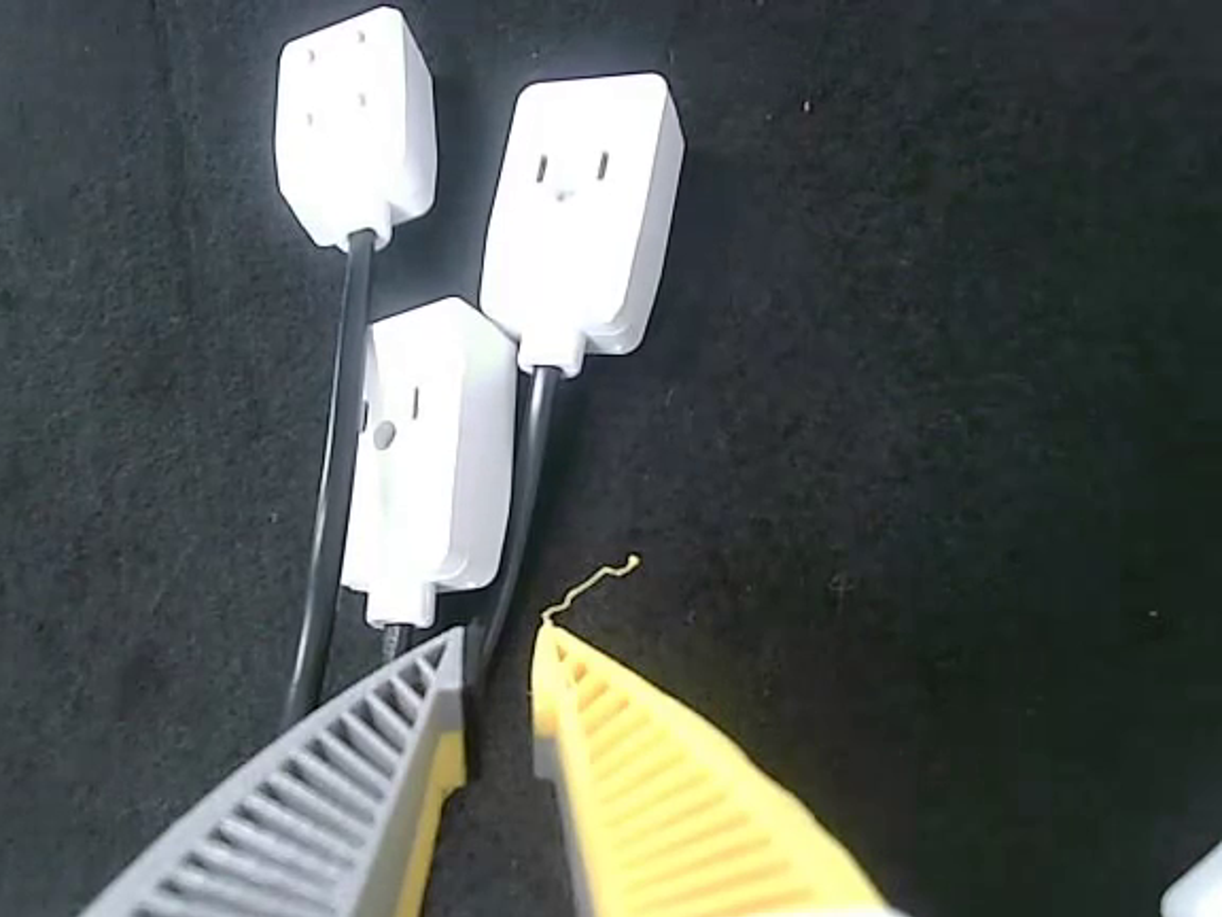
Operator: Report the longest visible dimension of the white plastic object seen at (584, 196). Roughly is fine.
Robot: 0.05 metres
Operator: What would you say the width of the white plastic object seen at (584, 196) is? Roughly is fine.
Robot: 0.03 metres
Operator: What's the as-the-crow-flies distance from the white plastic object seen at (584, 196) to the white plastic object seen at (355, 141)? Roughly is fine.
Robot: 0.05 metres
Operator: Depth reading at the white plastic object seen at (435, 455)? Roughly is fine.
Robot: 0.16 metres
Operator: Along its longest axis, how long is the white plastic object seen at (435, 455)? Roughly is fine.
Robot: 0.06 metres
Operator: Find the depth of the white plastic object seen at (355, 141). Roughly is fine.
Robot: 0.19 metres
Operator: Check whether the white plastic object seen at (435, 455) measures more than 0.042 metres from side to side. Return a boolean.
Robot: False
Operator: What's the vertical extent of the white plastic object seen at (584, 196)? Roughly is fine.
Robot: 0.02 metres
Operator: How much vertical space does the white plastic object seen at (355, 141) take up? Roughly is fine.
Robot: 0.02 metres
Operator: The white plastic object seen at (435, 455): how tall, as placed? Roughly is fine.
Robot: 0.02 metres
